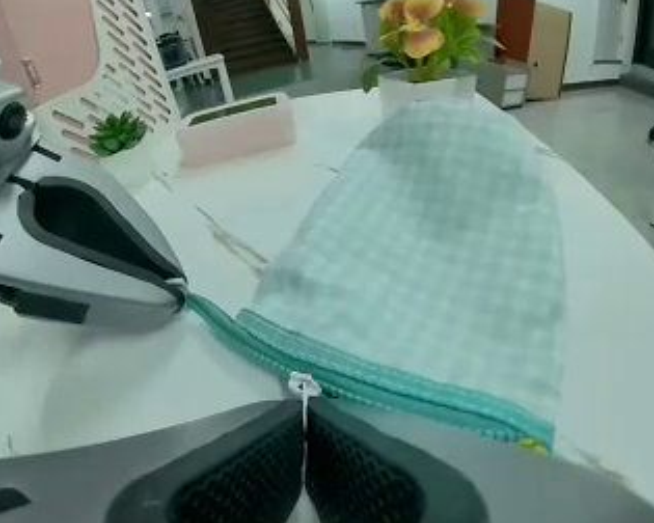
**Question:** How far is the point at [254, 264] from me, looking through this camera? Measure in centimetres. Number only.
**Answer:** 19.6

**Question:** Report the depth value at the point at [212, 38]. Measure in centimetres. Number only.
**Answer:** 372.9

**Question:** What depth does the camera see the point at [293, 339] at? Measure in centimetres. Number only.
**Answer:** 13.7

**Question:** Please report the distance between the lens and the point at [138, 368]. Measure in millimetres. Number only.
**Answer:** 145

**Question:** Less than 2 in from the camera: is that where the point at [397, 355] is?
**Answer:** Nope.

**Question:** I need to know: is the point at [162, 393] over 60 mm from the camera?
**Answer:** Yep.

